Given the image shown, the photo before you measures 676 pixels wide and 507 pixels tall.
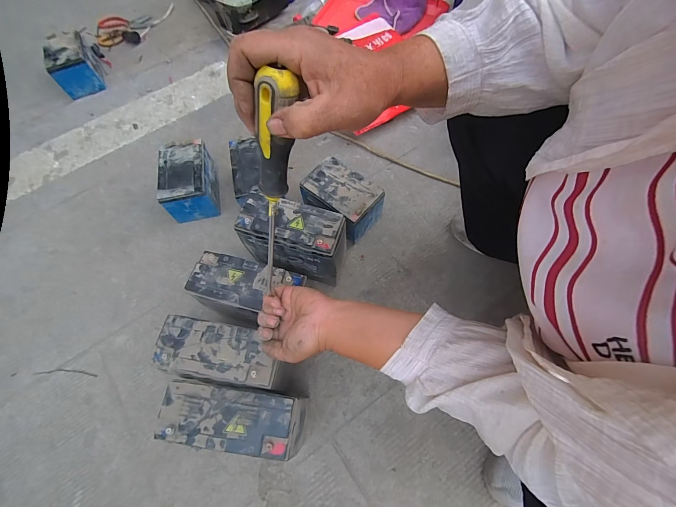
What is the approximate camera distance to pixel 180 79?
1003 mm

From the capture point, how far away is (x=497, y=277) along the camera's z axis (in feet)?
2.19

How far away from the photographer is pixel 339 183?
0.67 m

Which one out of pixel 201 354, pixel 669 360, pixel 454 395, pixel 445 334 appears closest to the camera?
pixel 669 360

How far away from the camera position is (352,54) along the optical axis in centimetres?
22.9

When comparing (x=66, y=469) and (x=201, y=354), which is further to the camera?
(x=66, y=469)

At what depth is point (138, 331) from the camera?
0.66 m

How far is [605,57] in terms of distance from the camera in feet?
0.68

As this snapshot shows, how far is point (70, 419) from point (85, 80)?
935mm

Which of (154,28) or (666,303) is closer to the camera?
(666,303)

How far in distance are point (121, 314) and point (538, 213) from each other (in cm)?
76.1

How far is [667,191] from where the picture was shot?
179 mm

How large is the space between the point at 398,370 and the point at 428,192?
53.5 cm

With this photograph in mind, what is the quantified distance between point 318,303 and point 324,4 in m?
1.10

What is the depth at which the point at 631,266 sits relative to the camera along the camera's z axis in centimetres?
20.1

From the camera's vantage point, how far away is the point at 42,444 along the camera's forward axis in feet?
1.90

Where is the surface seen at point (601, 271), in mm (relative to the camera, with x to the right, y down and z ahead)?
(173, 12, 211)

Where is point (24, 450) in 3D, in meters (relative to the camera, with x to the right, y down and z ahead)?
(-0.563, 0.354, 0.578)

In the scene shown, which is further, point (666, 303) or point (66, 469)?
point (66, 469)

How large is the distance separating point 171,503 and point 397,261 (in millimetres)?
588

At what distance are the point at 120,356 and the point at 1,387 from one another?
0.766 ft

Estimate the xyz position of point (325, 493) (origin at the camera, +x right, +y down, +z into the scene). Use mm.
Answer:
(-21, 392, 525)

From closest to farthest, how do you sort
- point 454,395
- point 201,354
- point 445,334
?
point 454,395, point 445,334, point 201,354
